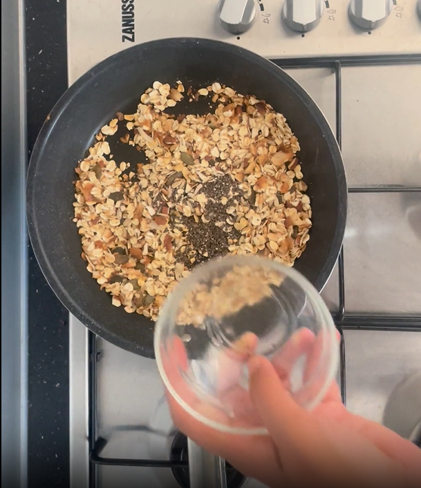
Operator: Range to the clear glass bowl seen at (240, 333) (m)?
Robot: 0.475
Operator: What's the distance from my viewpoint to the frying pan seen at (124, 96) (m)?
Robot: 0.520
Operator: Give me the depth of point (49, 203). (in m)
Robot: 0.502
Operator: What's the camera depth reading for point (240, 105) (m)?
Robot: 0.520
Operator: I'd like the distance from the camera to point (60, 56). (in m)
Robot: 0.506
